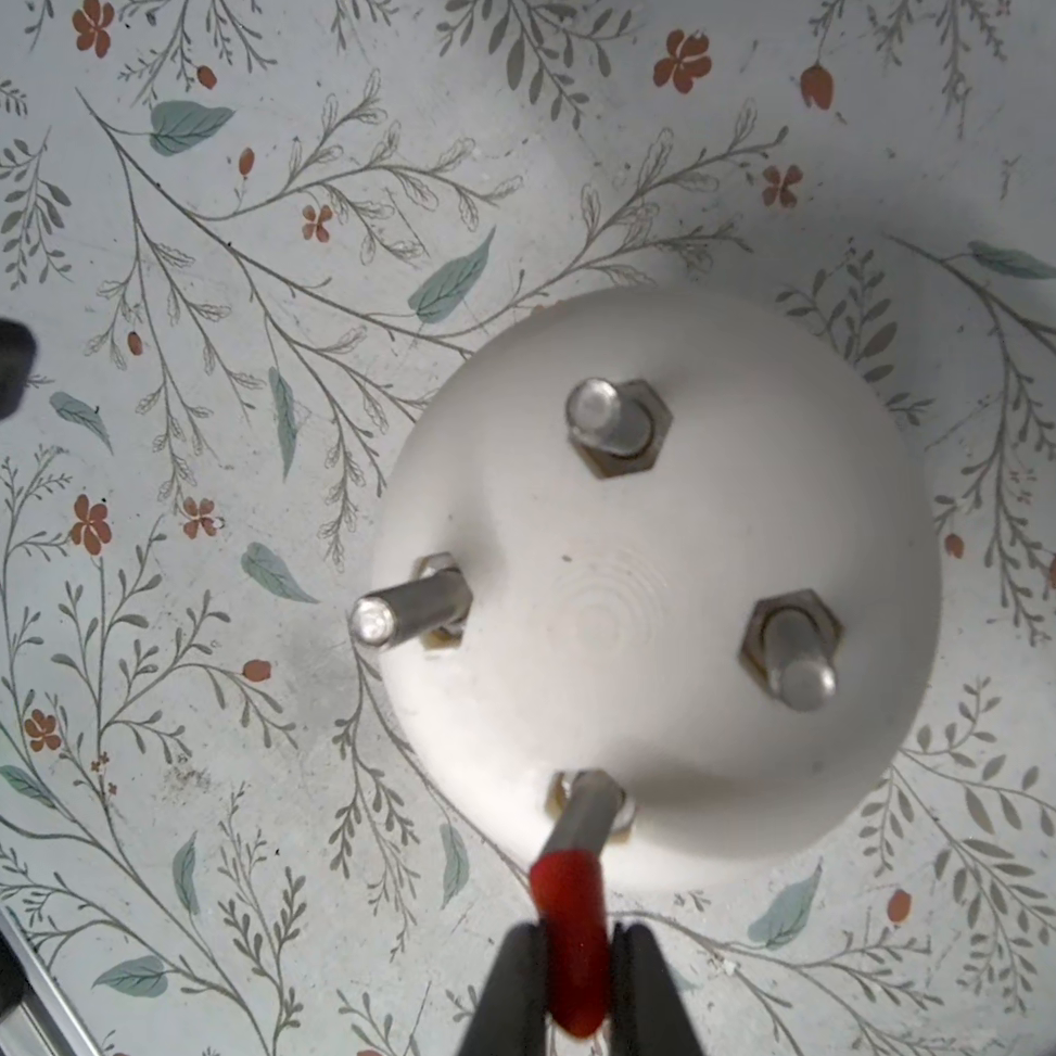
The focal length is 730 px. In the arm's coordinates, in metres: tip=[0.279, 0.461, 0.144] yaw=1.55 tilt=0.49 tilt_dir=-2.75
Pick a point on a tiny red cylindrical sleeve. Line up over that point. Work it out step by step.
Tiny red cylindrical sleeve: at (562, 892)
Where the gripper would land: (592, 966)
Error right in the picture ≈ -0.001 m
Error up in the picture ≈ 0.014 m
Picture right, in the arm's axes = (cos(yaw), sin(yaw)) = (cos(1.55), sin(1.55)) = (0.021, 1.000)
Picture up, in the arm's axes = (-sin(yaw), cos(yaw)) = (-1.000, 0.021)
Move = error right · picture right + error up · picture up = -0.001 · (0.021, 1.000) + 0.014 · (-1.000, 0.021) = (-0.014, -0.001) m
Goal = tip + move = (0.279, 0.461) + (-0.014, -0.001) = (0.265, 0.460) m
Length of the move = √((-0.014)² + (-0.001)²) = 0.014 m
Lined up already (within 0.02 m)? 0.014 < 0.02, so yes
